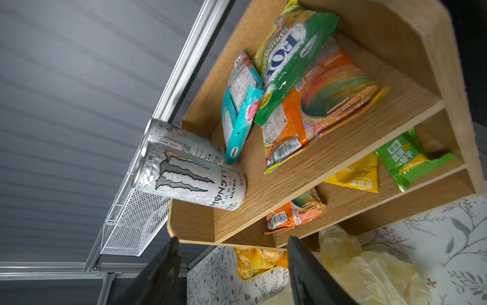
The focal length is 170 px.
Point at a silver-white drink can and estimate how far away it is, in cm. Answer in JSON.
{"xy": [175, 175], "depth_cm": 19.7}
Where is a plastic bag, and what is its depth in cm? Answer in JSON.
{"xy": [378, 278], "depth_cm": 26.6}
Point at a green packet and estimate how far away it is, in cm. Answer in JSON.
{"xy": [406, 162], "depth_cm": 22.0}
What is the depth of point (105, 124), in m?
0.386
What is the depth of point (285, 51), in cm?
20.5
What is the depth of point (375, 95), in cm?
13.1
